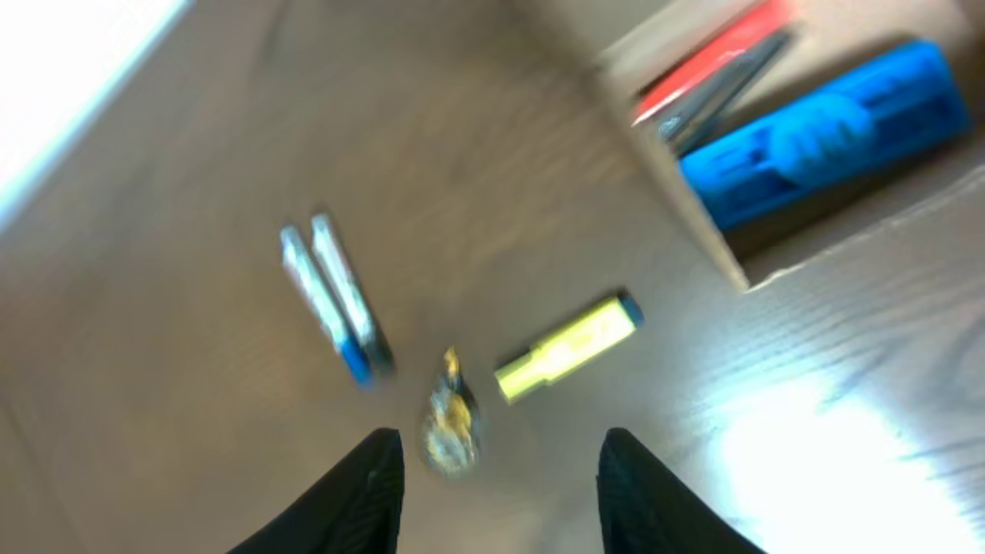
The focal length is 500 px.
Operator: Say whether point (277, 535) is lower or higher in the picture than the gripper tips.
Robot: Point (277, 535) is lower in the picture.
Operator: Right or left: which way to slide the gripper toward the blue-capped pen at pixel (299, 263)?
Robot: The answer is left.
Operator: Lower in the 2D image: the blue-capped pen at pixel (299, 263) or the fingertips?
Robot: In the 2D image, the fingertips appear lower than the blue-capped pen at pixel (299, 263).
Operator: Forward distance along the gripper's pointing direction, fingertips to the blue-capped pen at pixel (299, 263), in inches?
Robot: 12.4 inches in the pointing direction.
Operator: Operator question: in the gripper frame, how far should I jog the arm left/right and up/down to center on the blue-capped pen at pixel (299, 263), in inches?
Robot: Go 6.6 inches to the left and 4.1 inches down.
